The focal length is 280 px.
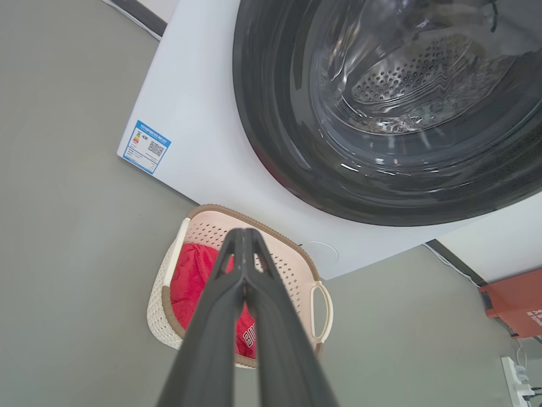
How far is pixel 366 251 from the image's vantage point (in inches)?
25.05

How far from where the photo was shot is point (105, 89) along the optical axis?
1.988ft

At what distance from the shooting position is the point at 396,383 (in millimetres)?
760

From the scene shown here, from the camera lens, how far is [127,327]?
1.403 ft

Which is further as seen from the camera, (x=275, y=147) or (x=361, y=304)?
(x=361, y=304)

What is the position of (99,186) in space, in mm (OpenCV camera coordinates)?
(-328, -32, 500)

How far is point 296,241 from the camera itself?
649 millimetres

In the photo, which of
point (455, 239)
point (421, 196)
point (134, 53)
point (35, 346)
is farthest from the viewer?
point (455, 239)

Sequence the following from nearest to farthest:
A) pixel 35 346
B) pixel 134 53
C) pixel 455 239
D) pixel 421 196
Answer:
pixel 35 346 → pixel 421 196 → pixel 134 53 → pixel 455 239

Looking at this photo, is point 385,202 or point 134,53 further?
point 134,53

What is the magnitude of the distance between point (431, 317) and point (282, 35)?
3.493 feet

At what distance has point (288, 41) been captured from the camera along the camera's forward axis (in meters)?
0.334

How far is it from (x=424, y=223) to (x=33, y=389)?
0.630m

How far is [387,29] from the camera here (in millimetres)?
357

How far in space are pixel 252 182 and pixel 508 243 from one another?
1242 millimetres

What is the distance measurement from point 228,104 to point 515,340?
179.9 centimetres

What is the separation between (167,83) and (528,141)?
20.11 inches

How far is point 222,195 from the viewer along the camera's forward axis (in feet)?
1.867

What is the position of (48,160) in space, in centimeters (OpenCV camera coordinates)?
(-40.6, -7.9, 46.3)

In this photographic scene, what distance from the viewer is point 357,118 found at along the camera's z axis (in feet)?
1.450

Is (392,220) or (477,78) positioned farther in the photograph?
(392,220)

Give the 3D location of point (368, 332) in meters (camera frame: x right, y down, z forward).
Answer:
(0.264, 0.352, 0.783)

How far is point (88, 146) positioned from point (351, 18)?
0.515 metres
